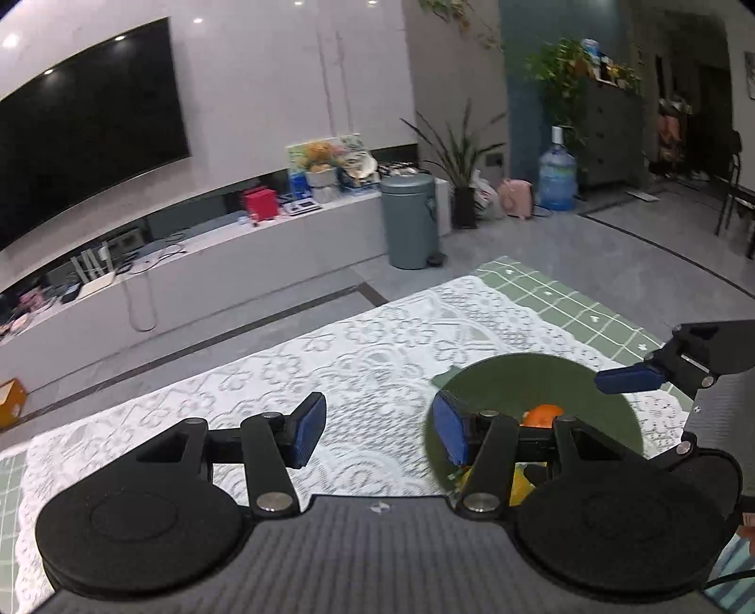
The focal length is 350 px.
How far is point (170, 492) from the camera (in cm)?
5.5
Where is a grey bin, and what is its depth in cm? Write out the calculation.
Pixel: (410, 209)
Edges: (407, 176), (414, 269)
Span in the image = sqrt((414 - 407)^2 + (269 - 176)^2) = 93 px
Actual span ≈ 42.1 cm
Distance from the camera = focal length * actual span / span in the image = 350 * 42.1 / 93 = 158.4 cm
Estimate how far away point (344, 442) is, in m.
0.371
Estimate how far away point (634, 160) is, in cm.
242.2
